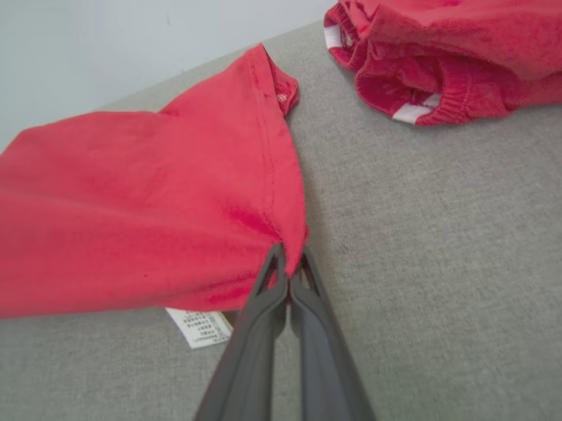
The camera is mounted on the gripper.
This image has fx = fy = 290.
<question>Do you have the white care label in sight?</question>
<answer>yes</answer>
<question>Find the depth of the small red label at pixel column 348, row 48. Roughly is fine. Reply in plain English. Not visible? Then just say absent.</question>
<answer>absent</answer>
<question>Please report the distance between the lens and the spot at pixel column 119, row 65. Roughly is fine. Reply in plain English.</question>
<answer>It's 577 mm away.</answer>
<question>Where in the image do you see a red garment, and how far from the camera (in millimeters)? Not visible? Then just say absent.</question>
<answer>column 124, row 204, 179 mm</answer>
